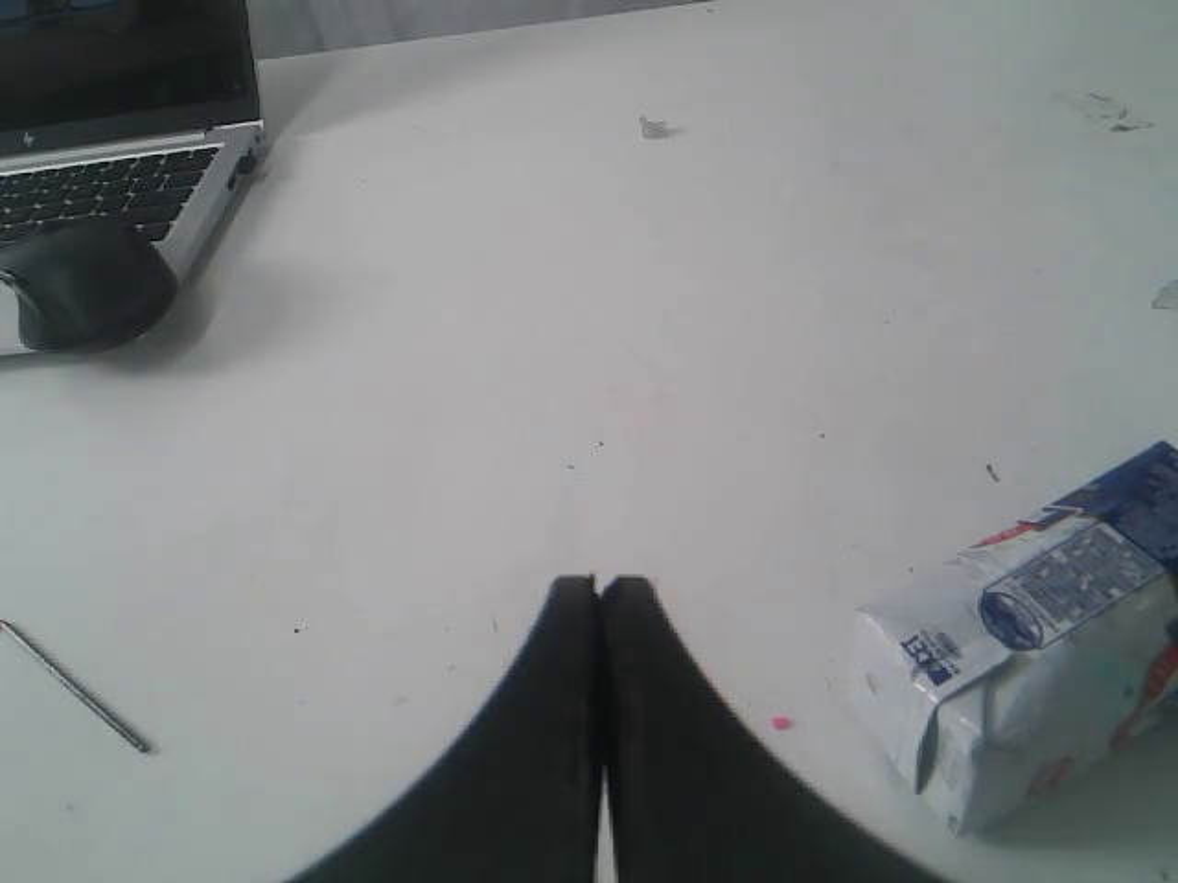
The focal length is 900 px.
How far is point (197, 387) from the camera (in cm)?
39.6
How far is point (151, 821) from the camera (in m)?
0.246
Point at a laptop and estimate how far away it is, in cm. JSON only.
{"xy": [113, 131], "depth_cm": 56.0}
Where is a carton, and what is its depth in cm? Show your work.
Pixel: (1042, 652)
Endpoints: (992, 538), (1109, 748)
Size in pixels = √((1109 − 992)² + (748 − 538)²) = 240 px
Real size ≈ 5.3 cm
Depth = focal length × real size ÷ size in pixels = 900 × 5.3 ÷ 240 = 19.9 cm
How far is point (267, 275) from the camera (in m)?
0.462
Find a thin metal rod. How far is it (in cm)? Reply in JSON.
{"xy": [74, 687], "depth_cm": 28.4}
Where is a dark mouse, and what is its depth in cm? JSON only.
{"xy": [81, 287], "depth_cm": 39.5}
